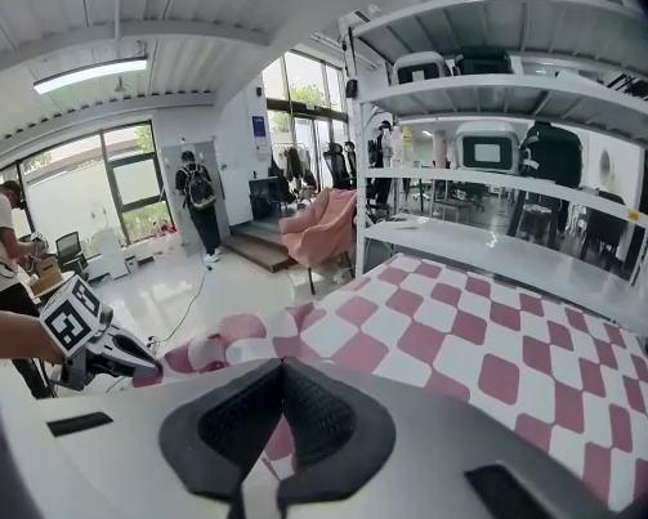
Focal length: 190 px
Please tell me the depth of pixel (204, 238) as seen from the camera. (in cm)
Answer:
243.7 centimetres
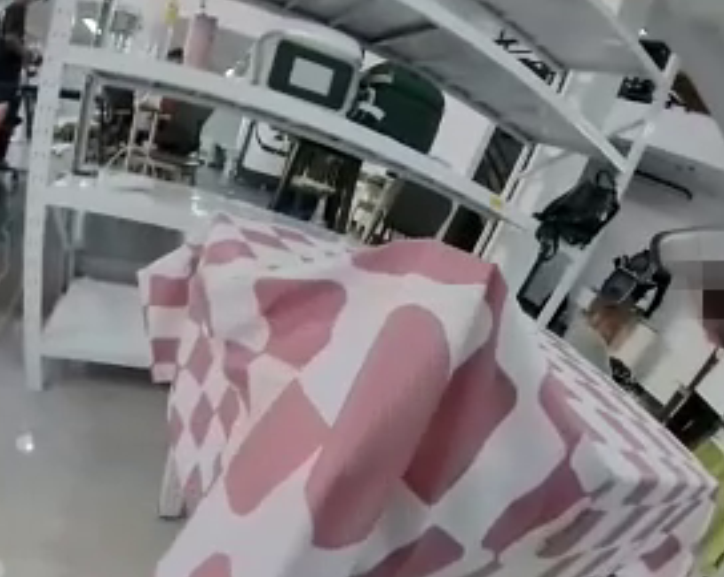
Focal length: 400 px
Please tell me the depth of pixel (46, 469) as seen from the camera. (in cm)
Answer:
77.0 centimetres
